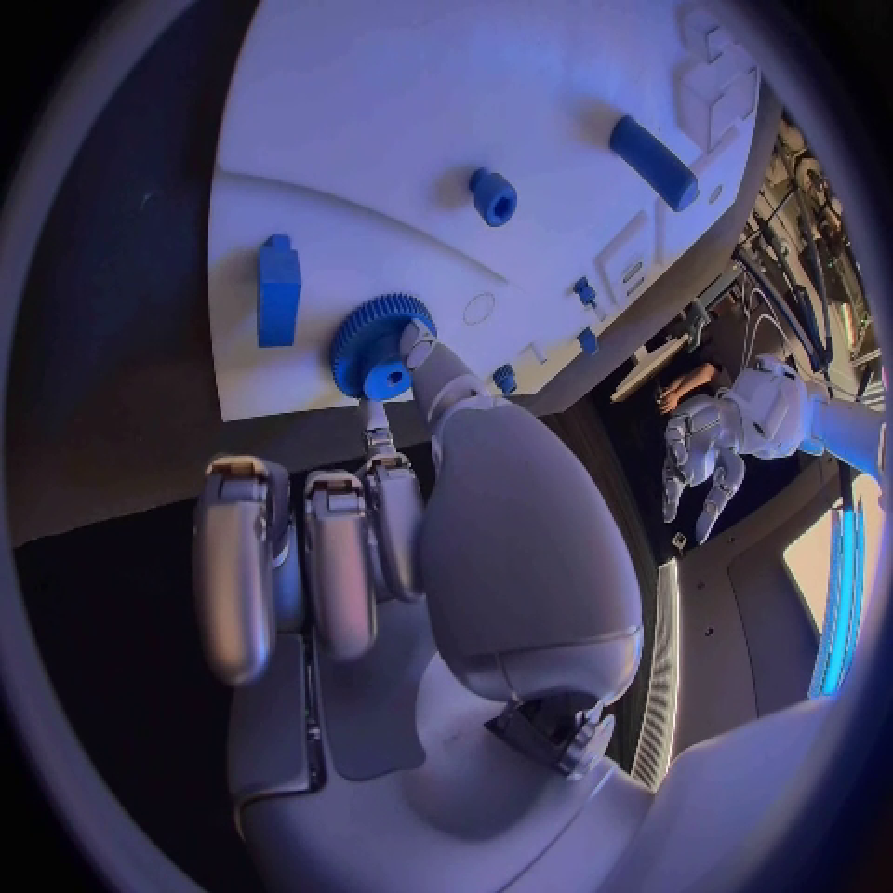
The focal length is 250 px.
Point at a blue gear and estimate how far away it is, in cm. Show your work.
Position in the image: (380, 346)
Endpoints: (355, 397), (403, 294)
Span in pixels = sqrt((403 - 355)^2 + (397 - 294)^2) = 114 px
Actual span: about 5.5 cm
Depth = focal length * actual span / span in pixels = 250 * 5.5 / 114 = 12.1 cm
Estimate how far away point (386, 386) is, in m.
0.13
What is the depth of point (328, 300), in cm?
9.6
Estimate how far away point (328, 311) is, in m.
0.10
